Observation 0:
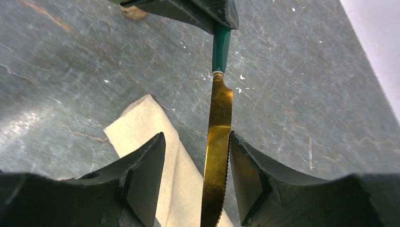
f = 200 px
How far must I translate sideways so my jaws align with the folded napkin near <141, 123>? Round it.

Just about 8 centimeters to the left.

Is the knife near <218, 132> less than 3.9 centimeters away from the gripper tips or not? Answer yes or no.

yes

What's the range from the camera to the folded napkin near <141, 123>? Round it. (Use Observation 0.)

About 28 centimeters from the camera.

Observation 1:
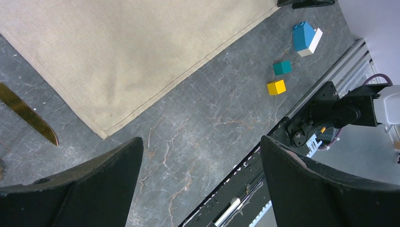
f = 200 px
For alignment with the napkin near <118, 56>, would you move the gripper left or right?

Left.

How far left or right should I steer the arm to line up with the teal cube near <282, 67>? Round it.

I'd say 17 centimeters to the right.

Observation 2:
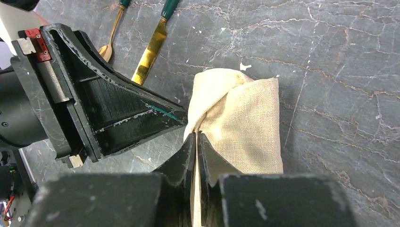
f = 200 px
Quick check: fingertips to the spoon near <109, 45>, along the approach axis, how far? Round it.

17 centimeters from the fingertips.

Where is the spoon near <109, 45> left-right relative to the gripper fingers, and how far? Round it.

Approximately 12 centimeters to the left.

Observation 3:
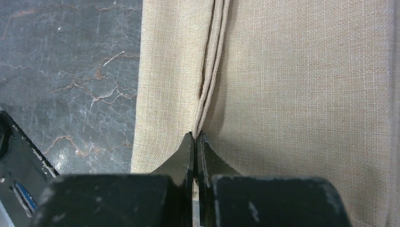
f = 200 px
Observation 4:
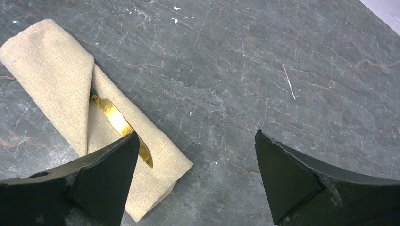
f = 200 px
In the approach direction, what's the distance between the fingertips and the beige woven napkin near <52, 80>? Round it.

Roughly 10 centimeters ahead of the tips.

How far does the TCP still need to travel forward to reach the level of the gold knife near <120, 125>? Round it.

Still 7 centimeters.

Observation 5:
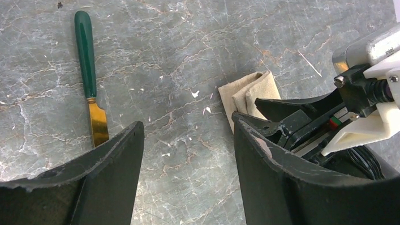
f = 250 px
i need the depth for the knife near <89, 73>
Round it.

Looks like 22 centimeters.

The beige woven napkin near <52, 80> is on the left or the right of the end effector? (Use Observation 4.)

left

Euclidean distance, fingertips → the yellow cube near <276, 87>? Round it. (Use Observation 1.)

About 33 centimeters.

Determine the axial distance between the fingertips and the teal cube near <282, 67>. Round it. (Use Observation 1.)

The teal cube near <282, 67> is 27 centimeters ahead.

